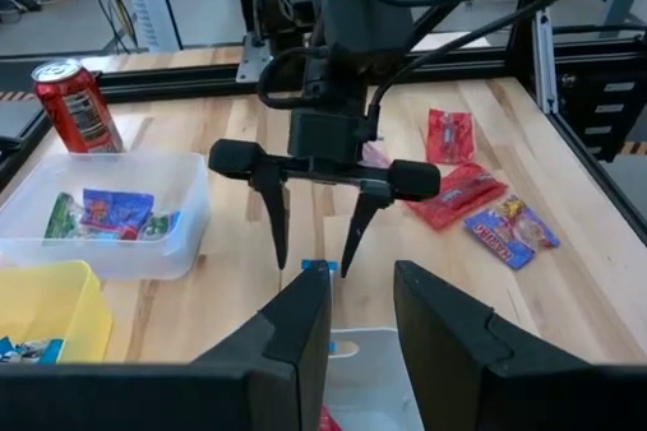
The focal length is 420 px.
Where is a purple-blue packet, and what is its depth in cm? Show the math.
Pixel: (115, 209)
Endpoints: (84, 212), (149, 217)
Size in the image = √((149 - 84)² + (217 - 212)²) = 65 px
True size ≈ 7.0 cm
Depth = focal length · true size / size in the image = 420 · 7.0 / 65 = 45.2 cm
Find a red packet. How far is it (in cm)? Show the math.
Pixel: (451, 137)
Endpoints: (428, 137), (474, 137)
Size in the image = 474 - 428 = 46 px
True size ≈ 6.0 cm
Depth = focal length · true size / size in the image = 420 · 6.0 / 46 = 54.8 cm
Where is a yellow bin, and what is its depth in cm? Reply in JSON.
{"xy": [28, 304], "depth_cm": 36.8}
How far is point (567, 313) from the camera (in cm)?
35.9
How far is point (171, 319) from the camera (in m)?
0.376
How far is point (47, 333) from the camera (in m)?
0.369
